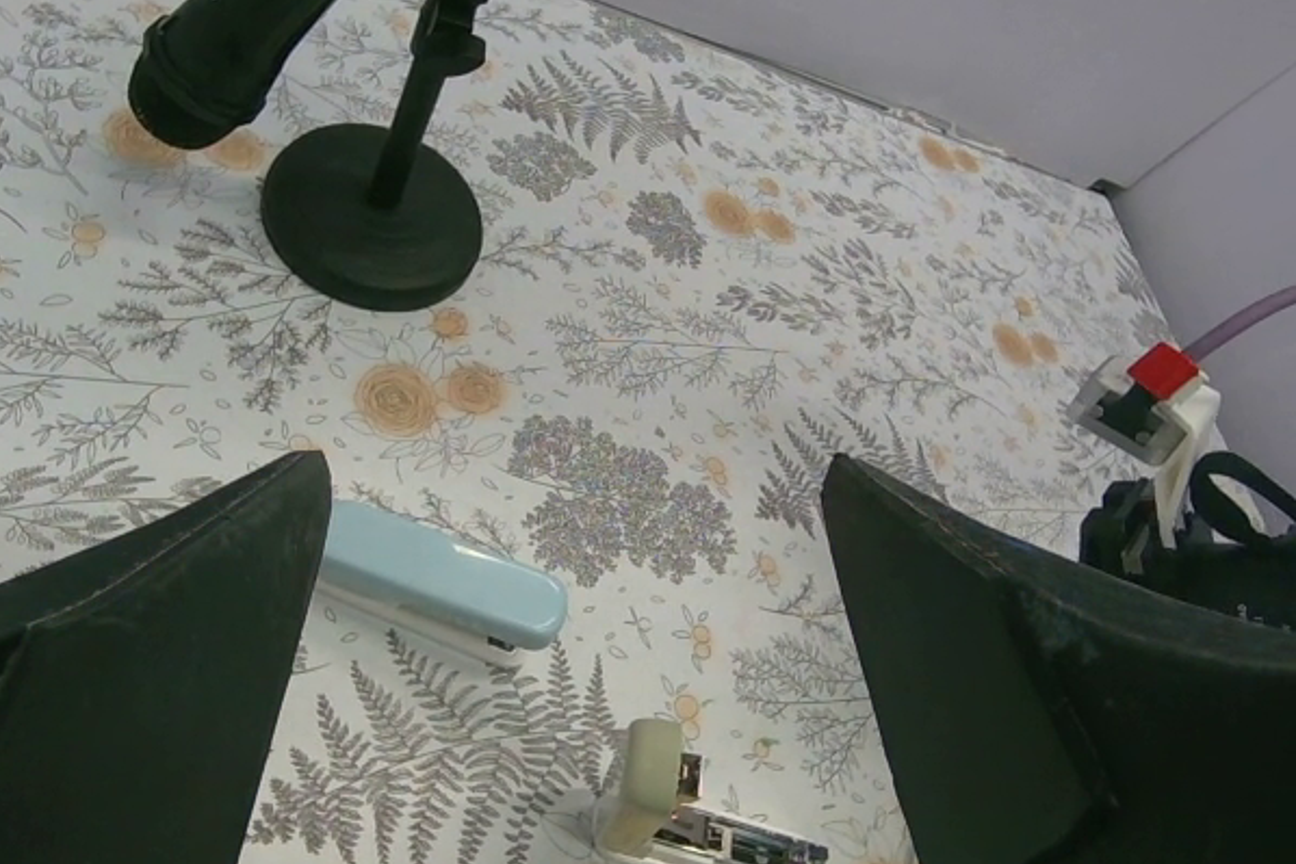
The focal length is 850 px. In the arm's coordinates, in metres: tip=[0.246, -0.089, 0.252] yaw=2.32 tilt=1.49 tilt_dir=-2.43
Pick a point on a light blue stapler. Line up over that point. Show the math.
Light blue stapler: pixel (393, 568)
Where the gripper would land: (307, 726)
Offset right in the picture ≈ 0.014 m
Offset up in the picture ≈ 0.051 m
Picture right, in the arm's axes = (cos(yaw), sin(yaw)) = (cos(2.32), sin(2.32)) = (-0.681, 0.732)
Picture up, in the arm's axes = (-sin(yaw), cos(yaw)) = (-0.732, -0.681)
Move = offset right * picture right + offset up * picture up = 0.014 * (-0.681, 0.732) + 0.051 * (-0.732, -0.681) = (-0.047, -0.024) m
Target = tip + move = (0.246, -0.089) + (-0.047, -0.024) = (0.199, -0.113) m
Length of the move = sqrt((-0.047)^2 + (-0.024)^2) = 0.053 m
Already lined up (within 0.02 m)? 0.053 >= 0.02, so no
